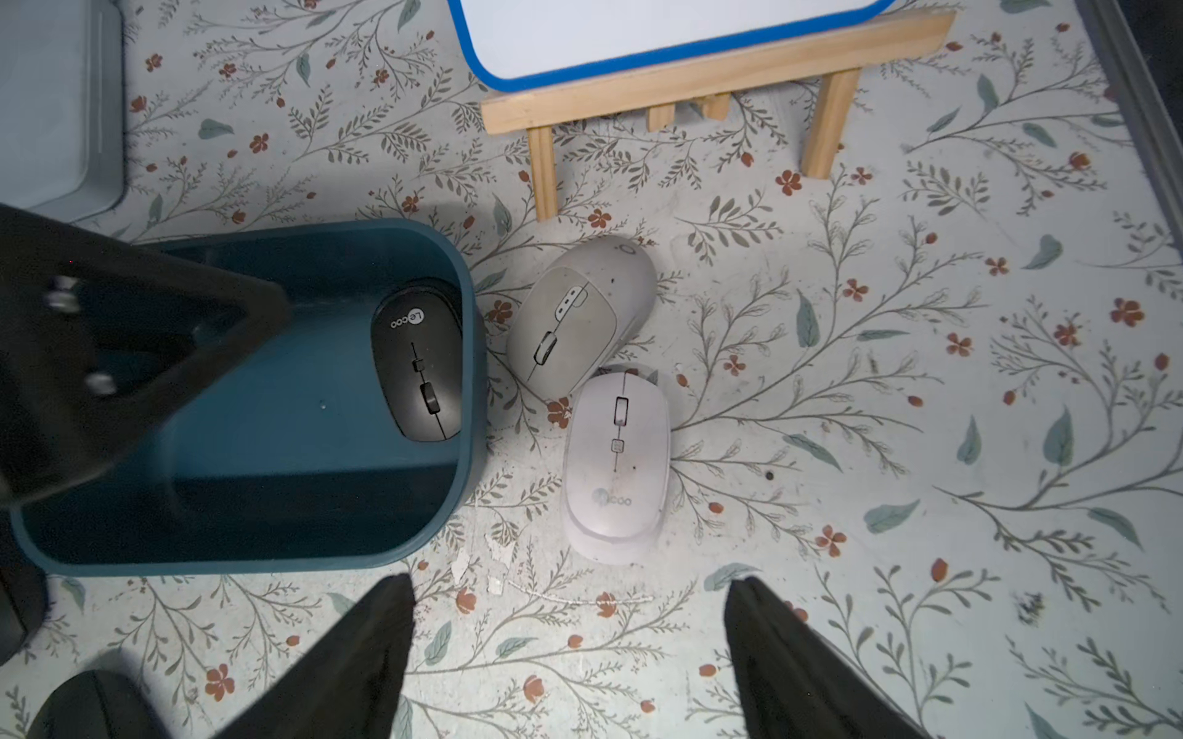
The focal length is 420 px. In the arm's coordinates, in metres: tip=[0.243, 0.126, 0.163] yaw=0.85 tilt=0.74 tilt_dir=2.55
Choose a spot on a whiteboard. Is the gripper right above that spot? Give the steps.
Whiteboard: pixel (532, 42)
Spot straight below the gripper: (603, 535)
Gap right in the image ≈ -0.029 m
Gap up in the image ≈ 0.214 m
Image right, in the arm's axes = (cos(yaw), sin(yaw)) = (cos(0.85), sin(0.85)) = (0.660, 0.751)
Image up, in the arm's axes = (-sin(yaw), cos(yaw)) = (-0.751, 0.660)
Move = gap right × image right + gap up × image up = -0.029 × (0.660, 0.751) + 0.214 × (-0.751, 0.660) = (-0.180, 0.119) m
Target = tip + move = (0.243, 0.126) + (-0.180, 0.119) = (0.063, 0.245) m
Distance to move = √((-0.180)² + 0.119²) = 0.216 m
Lined up (within 0.02 m)? 0.216 ≥ 0.02, so no
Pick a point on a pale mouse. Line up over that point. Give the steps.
Pale mouse: pixel (618, 435)
Spot straight below the gripper: (603, 535)
Gap right in the image ≈ 0.009 m
Gap up in the image ≈ 0.049 m
Image right, in the arm's axes = (cos(yaw), sin(yaw)) = (cos(0.85), sin(0.85)) = (0.660, 0.751)
Image up, in the arm's axes = (-sin(yaw), cos(yaw)) = (-0.751, 0.660)
Move = gap right × image right + gap up × image up = 0.009 × (0.660, 0.751) + 0.049 × (-0.751, 0.660) = (-0.031, 0.039) m
Target = tip + move = (0.243, 0.126) + (-0.031, 0.039) = (0.212, 0.165) m
Distance to move = √((-0.031)² + 0.039²) = 0.050 m
Lined up before the move (within 0.02 m)? 0.050 ≥ 0.02, so no
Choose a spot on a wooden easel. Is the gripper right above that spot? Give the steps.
Wooden easel: pixel (906, 34)
Spot straight below the gripper: (603, 535)
Gap right in the image ≈ 0.145 m
Gap up in the image ≈ 0.212 m
Image right, in the arm's axes = (cos(yaw), sin(yaw)) = (cos(0.85), sin(0.85)) = (0.660, 0.751)
Image up, in the arm's axes = (-sin(yaw), cos(yaw)) = (-0.751, 0.660)
Move = gap right × image right + gap up × image up = 0.145 × (0.660, 0.751) + 0.212 × (-0.751, 0.660) = (-0.064, 0.249) m
Target = tip + move = (0.243, 0.126) + (-0.064, 0.249) = (0.179, 0.375) m
Distance to move = √((-0.064)² + 0.249²) = 0.257 m
Lined up (within 0.02 m)? 0.257 ≥ 0.02, so no
